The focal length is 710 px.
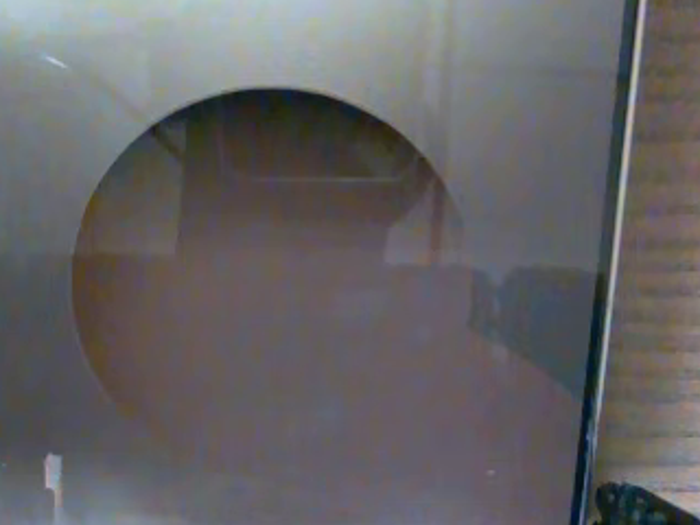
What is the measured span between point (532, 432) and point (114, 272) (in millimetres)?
54

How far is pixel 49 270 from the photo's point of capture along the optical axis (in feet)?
0.258

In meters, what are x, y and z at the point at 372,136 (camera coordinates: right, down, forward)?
(0.002, -0.014, 0.079)

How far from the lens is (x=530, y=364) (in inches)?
3.45

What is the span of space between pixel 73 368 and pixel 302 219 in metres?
0.033

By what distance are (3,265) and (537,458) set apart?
0.069 meters

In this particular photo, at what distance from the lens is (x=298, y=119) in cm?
7.8

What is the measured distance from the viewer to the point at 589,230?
84 mm

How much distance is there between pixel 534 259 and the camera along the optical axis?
84mm

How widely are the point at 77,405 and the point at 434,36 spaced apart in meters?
0.059

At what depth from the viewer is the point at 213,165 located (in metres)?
0.078

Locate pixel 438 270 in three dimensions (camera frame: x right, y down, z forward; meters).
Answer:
(0.010, 0.001, 0.084)

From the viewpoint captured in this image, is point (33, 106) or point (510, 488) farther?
point (510, 488)

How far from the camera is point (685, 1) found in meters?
0.088

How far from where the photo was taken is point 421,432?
0.294 ft

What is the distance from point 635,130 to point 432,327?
0.113ft

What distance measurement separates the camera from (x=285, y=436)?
3.48 inches

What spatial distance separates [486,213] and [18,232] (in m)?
0.053

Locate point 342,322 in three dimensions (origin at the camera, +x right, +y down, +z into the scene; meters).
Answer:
(-0.001, 0.007, 0.085)
